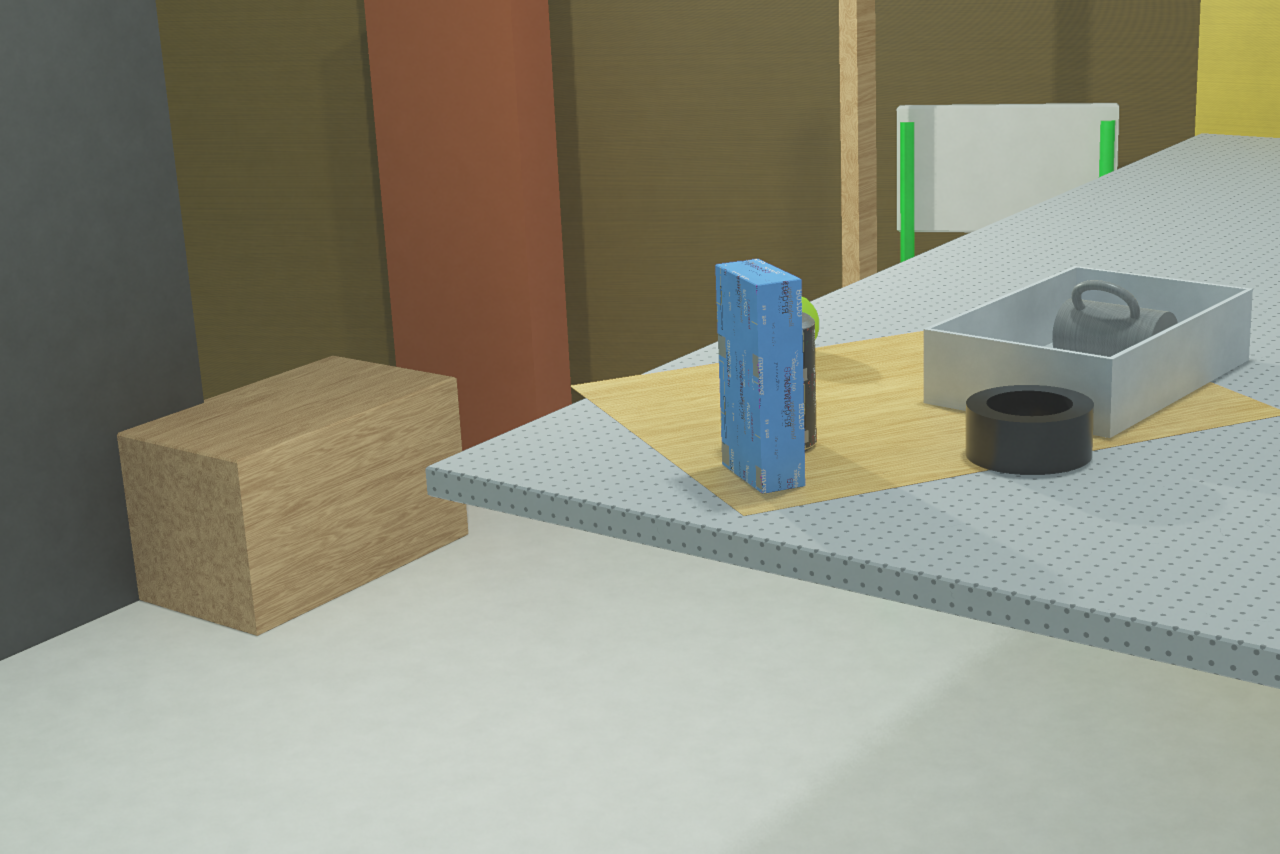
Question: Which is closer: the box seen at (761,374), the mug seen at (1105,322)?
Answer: the box

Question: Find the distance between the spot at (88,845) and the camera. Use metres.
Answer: 2.85 m

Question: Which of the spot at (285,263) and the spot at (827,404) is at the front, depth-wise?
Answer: the spot at (827,404)

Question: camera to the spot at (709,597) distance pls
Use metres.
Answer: 3.64 m

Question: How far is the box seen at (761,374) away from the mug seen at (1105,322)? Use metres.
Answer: 0.47 m

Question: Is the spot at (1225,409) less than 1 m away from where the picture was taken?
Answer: no

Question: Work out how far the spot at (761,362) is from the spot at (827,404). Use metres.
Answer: 0.28 m

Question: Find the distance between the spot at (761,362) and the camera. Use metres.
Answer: 1.62 m

